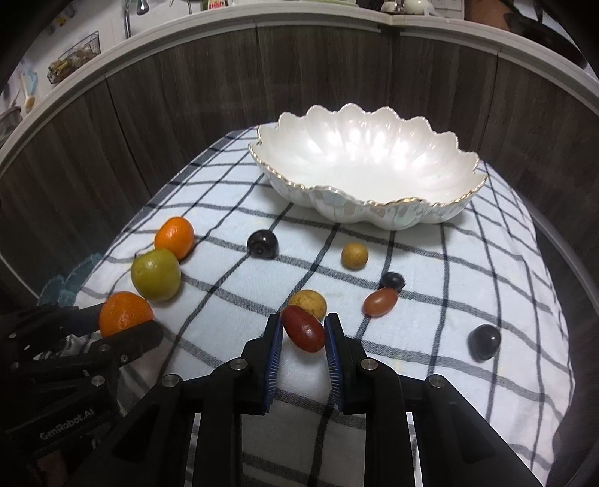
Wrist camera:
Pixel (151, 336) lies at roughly 5 in from the camera.
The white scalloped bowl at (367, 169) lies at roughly 12 in from the camera.
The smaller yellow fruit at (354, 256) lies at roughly 7 in from the camera.
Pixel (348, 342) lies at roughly 4 in from the camera.
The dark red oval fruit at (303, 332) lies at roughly 4 in from the camera.
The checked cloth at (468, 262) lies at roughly 8 in from the camera.
